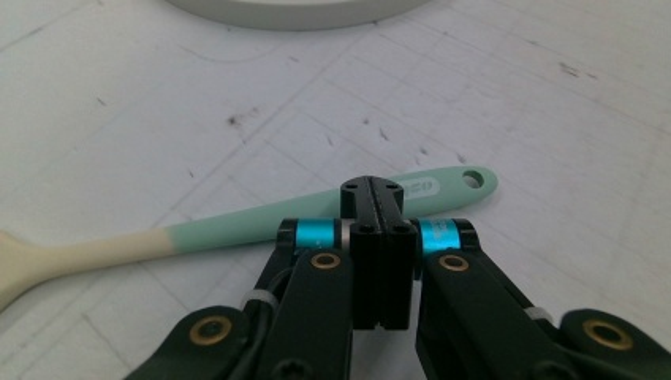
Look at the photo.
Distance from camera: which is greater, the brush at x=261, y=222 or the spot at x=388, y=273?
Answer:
Looks like the brush at x=261, y=222.
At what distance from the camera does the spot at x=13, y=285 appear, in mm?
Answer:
The camera is 103 millimetres from the spot at x=13, y=285.
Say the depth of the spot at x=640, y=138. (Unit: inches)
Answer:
The depth is 5.2 inches.
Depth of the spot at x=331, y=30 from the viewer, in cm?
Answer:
Close to 16.4 centimetres.
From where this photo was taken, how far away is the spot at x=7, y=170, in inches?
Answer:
Roughly 4.9 inches from the viewpoint.
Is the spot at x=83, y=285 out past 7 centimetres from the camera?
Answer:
Yes.
